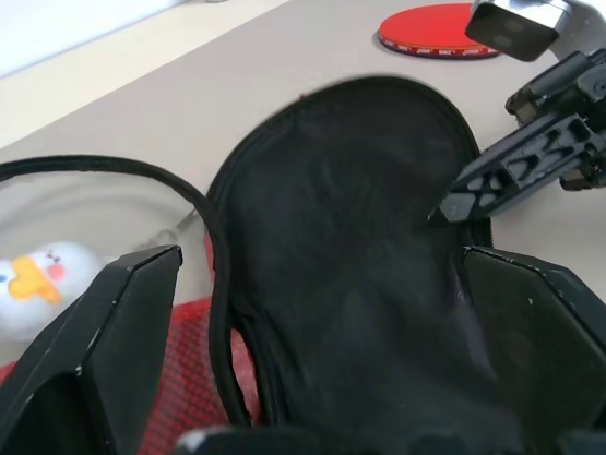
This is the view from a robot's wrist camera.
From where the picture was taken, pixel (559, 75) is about 0.206 meters away.
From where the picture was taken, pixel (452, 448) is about 0.053 meters away.
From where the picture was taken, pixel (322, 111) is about 0.322 meters away.
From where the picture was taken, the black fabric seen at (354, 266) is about 0.240 meters away.
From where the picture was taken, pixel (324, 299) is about 0.228 meters away.
